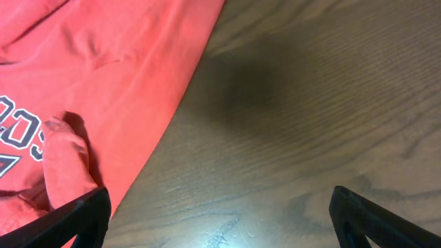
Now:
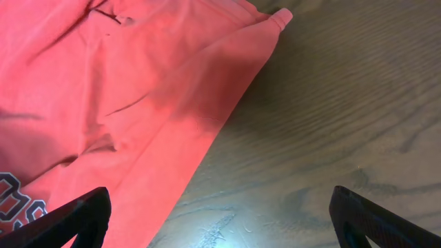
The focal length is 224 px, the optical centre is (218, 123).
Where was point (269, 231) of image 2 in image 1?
[272, 236]
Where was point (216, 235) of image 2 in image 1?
[219, 239]
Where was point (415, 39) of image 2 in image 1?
[416, 47]
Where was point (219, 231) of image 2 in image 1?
[222, 236]
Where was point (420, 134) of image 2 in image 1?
[422, 140]
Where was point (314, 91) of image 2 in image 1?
[316, 98]
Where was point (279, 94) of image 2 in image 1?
[282, 100]
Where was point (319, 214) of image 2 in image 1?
[322, 219]
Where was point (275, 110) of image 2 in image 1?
[278, 116]
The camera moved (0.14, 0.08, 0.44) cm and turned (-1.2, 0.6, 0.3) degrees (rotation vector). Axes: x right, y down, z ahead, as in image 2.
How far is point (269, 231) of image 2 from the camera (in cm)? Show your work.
Same point in image 1: (272, 236)
Lens distortion: small
Corrected for the turn = (272, 236) rotated by (1.2, -0.6, -0.3) degrees = (270, 230)
Disparity in x = 270 − 269 = 1 px, too small to triangulate
Depth by eye ≈ 22.1 cm
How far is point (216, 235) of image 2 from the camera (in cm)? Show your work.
Same point in image 1: (219, 239)
Lens distortion: small
Corrected for the turn = (219, 239) rotated by (1.2, -0.6, -0.3) degrees = (217, 233)
Disparity in y = 233 − 235 = -2 px, too small to triangulate
Depth by eye ≈ 22.7 cm
